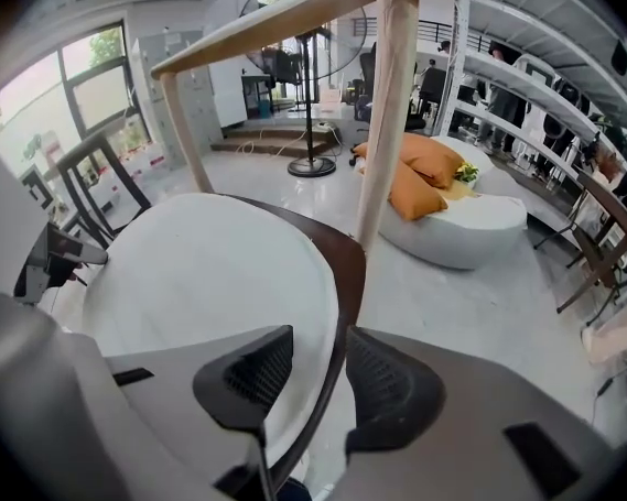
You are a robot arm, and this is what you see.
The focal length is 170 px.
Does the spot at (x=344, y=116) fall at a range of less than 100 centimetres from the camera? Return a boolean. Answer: false
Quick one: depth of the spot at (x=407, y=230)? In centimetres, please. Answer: 61 centimetres
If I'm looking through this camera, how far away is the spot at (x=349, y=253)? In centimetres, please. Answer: 19 centimetres
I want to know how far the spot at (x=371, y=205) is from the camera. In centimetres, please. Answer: 16 centimetres
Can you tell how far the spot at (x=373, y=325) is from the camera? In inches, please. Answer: 21 inches
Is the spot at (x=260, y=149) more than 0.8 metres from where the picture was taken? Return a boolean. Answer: true
